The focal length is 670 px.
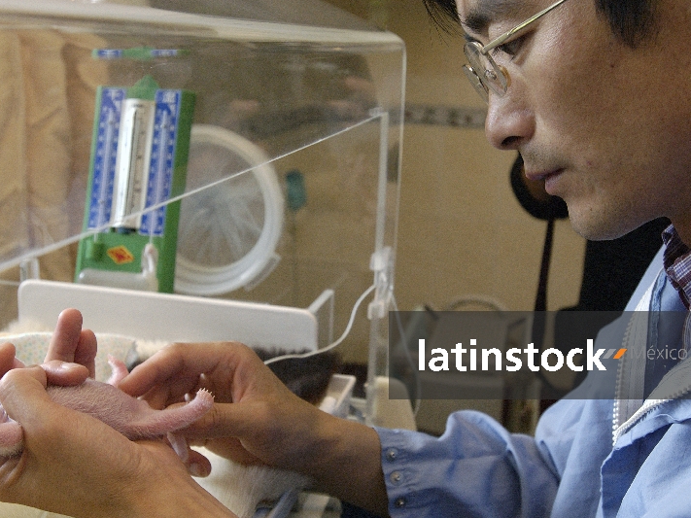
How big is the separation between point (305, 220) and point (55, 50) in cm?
58

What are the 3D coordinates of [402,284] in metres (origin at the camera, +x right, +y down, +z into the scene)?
(0.23, 0.10, 2.66)

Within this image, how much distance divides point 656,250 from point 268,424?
1.16 metres

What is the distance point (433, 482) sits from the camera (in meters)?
0.92

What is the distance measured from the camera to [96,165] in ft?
3.07

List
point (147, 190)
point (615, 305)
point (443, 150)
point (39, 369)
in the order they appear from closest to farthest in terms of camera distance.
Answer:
point (39, 369), point (147, 190), point (615, 305), point (443, 150)

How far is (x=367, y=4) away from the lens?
1.70 meters

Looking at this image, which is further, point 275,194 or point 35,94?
point 275,194

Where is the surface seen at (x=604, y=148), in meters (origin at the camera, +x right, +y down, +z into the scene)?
(0.26, -0.11, 0.69)

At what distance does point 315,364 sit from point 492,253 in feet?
5.58

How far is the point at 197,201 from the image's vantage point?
1.15 m

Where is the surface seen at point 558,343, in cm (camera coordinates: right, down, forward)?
(68, 27, 216)

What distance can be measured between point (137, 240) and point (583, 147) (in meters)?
0.75

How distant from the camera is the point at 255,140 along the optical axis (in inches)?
40.3

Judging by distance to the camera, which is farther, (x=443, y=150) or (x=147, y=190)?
(x=443, y=150)

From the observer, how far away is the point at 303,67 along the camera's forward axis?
0.99 m

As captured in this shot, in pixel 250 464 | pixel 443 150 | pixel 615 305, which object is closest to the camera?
pixel 250 464

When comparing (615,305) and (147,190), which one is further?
(615,305)

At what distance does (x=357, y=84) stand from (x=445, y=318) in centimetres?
159

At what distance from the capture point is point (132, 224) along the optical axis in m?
1.12

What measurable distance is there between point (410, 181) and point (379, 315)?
4.53ft

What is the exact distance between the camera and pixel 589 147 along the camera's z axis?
2.28ft

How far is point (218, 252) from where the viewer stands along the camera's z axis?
1239 mm
